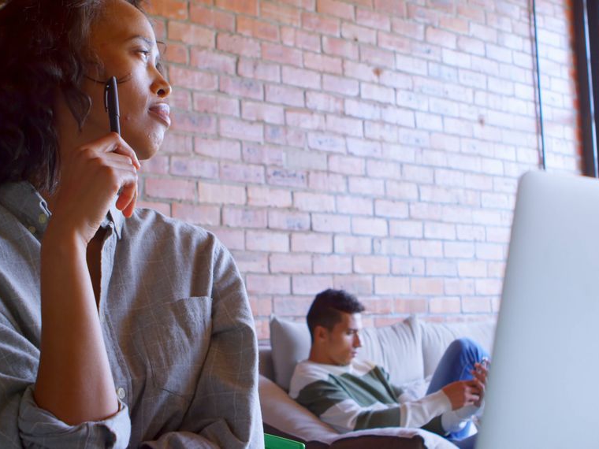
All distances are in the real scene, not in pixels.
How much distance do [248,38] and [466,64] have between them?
138cm

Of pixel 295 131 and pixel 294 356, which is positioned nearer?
pixel 294 356

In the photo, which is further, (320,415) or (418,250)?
(418,250)

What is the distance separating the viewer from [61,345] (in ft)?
3.44

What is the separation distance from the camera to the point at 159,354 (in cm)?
123

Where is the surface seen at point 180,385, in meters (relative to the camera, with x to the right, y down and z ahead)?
(-0.17, 0.24, 1.23)

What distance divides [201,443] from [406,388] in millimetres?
2166

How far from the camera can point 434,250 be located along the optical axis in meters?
3.95

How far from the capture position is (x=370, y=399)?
291cm

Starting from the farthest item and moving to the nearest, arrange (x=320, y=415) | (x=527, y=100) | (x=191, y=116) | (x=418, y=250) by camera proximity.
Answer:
(x=527, y=100)
(x=418, y=250)
(x=191, y=116)
(x=320, y=415)

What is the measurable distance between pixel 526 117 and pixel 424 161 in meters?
0.90

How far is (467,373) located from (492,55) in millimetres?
2047

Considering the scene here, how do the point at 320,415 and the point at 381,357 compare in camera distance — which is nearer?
the point at 320,415

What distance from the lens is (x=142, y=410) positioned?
120 cm

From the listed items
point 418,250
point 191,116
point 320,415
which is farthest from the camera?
point 418,250

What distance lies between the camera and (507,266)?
0.78m

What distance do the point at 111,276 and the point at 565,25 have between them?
170 inches

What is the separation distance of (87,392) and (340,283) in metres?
2.54

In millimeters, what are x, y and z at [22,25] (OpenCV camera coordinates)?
(-441, -317, 1339)

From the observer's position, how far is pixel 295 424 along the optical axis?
2584mm

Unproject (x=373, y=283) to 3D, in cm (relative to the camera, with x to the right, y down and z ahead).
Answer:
(33, 26, 367)

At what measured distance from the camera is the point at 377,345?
321 cm

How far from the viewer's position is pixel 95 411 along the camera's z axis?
1054 mm
